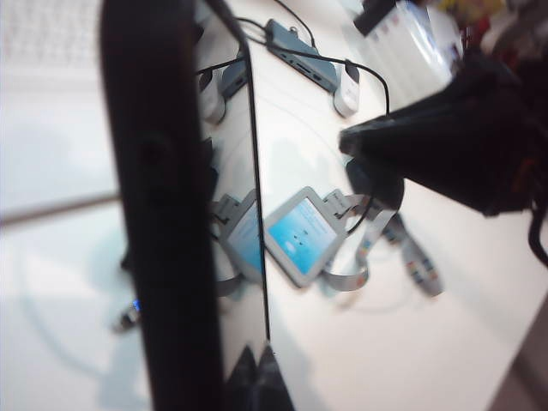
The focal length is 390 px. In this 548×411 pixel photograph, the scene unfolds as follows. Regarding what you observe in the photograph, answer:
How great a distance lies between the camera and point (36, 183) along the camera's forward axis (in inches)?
8.97

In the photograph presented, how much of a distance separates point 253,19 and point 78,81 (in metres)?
0.309

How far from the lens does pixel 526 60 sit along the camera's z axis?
205mm

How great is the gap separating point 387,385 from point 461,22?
2.721 feet

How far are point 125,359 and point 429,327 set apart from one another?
0.326m

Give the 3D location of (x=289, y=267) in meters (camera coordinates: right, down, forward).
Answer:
(0.013, 0.052, 0.327)

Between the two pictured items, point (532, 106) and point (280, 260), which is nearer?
point (532, 106)

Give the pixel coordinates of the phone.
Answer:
(163, 215)

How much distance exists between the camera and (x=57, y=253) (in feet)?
0.732

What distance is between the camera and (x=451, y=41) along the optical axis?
695 mm

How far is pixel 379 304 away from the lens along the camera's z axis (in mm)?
389

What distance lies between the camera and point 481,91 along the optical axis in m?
0.196

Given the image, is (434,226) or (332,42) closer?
(434,226)

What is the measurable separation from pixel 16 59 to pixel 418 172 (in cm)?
25.9

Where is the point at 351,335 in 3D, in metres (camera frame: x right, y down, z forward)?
(0.067, 0.114, 0.339)

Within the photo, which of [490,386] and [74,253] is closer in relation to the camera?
[74,253]

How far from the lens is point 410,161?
20.0 cm

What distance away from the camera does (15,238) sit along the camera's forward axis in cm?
21.3
